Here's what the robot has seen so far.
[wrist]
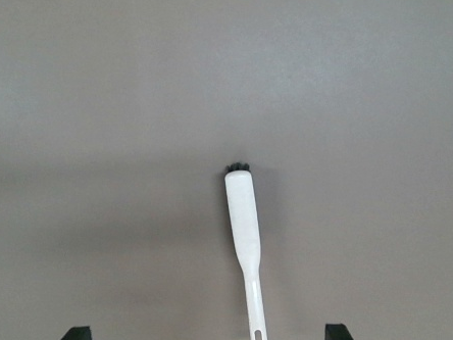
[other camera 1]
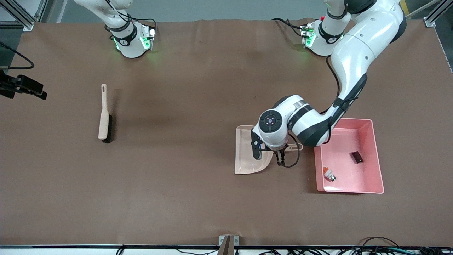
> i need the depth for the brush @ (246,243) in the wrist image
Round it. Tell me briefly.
Its depth is about 23 inches.
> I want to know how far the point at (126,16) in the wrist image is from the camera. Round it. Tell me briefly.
I'd say 22 inches.
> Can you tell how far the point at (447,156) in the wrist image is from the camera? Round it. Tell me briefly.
Around 23 inches.
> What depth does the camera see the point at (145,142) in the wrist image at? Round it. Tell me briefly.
That's 24 inches.
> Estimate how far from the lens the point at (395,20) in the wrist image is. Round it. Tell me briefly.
Roughly 22 inches from the viewpoint.
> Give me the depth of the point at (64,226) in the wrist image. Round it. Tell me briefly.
25 inches from the camera.
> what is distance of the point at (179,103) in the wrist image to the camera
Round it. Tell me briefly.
Maybe 23 inches.
